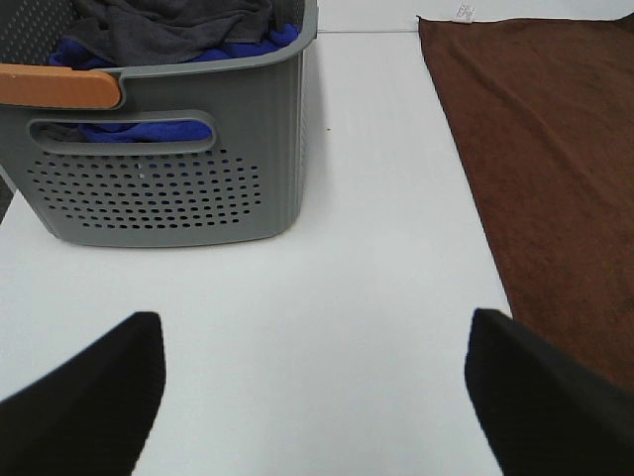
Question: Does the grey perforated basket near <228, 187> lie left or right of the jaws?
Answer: left

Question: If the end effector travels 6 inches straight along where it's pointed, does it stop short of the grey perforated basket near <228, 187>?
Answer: yes

